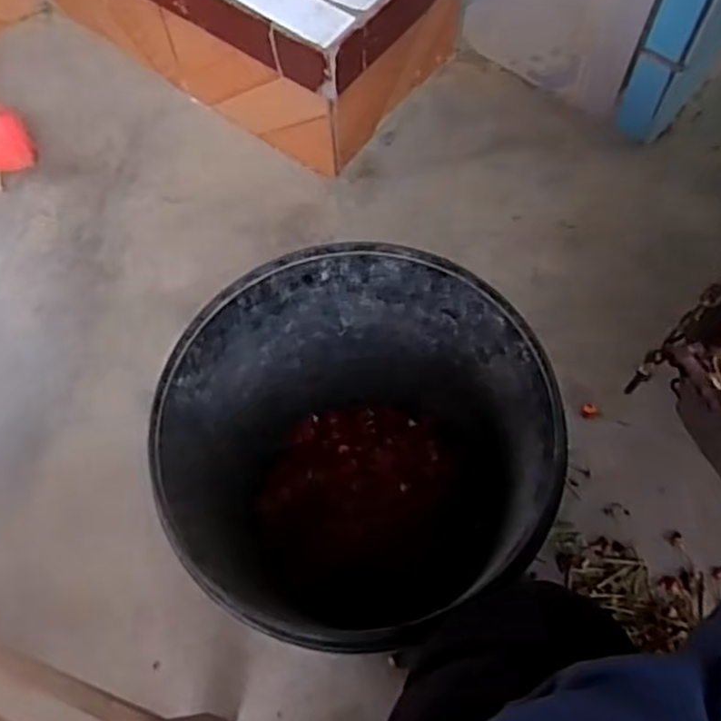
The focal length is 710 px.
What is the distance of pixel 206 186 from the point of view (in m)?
1.02

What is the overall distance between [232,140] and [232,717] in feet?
2.51

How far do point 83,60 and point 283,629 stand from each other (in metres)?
1.01

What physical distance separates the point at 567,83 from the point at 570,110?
0.04 meters

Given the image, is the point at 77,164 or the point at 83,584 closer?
the point at 83,584

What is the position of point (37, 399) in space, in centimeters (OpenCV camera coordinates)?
(-42.5, 5.1, 93.4)

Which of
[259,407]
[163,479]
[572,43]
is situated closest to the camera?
[163,479]

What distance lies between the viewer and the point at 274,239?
3.320 feet

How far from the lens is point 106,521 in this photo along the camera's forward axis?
0.88m

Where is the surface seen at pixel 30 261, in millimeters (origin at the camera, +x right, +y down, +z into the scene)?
(-467, -140, 1002)

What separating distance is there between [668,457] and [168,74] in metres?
0.91

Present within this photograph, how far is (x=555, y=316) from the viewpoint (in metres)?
0.97

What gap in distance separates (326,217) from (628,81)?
17.50 inches

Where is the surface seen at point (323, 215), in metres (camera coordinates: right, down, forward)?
(-0.052, -0.206, 1.007)

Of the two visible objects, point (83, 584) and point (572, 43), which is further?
point (572, 43)

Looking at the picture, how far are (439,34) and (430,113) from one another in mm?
109

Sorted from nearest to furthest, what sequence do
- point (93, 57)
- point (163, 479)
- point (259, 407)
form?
point (163, 479)
point (259, 407)
point (93, 57)

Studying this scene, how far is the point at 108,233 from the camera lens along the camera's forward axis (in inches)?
39.74

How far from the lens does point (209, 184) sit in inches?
40.14

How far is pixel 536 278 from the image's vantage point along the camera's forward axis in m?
0.98

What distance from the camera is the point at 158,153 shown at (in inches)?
40.86

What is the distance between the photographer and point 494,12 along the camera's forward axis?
102.0 cm
